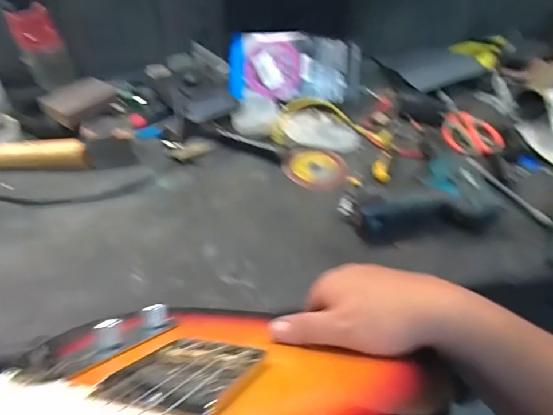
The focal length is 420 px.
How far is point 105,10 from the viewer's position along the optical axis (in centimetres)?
77.0

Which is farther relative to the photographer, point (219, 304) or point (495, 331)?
point (219, 304)

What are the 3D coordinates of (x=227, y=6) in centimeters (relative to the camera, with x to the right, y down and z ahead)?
(-8.9, -37.2, 79.0)

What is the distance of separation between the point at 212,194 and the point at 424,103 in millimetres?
380

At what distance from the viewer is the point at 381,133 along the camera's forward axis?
69.3 centimetres

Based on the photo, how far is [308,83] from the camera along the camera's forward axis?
70.4cm

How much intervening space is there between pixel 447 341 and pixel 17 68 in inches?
34.05

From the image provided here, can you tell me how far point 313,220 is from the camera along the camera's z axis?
0.580 metres

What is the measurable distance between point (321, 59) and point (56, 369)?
1.987 ft

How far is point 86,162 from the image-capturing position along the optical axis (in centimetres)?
66.4

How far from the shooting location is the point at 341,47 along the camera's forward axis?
2.384 feet

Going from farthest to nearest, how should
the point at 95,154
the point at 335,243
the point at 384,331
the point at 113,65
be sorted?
the point at 113,65, the point at 95,154, the point at 335,243, the point at 384,331

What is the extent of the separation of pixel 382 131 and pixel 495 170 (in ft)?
0.603

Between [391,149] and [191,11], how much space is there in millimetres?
450

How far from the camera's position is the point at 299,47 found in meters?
0.715

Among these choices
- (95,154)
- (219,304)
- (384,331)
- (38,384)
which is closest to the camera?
(38,384)

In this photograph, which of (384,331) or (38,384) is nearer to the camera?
(38,384)

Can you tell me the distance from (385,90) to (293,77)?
0.618ft

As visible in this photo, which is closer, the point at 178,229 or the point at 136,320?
the point at 136,320

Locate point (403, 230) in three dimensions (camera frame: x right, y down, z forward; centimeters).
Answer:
(16.3, 3.0, 53.9)

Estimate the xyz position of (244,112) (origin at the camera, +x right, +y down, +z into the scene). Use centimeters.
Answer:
(-5.2, -15.7, 70.7)

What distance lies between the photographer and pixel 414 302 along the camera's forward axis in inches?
12.86

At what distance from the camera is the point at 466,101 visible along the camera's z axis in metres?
0.820
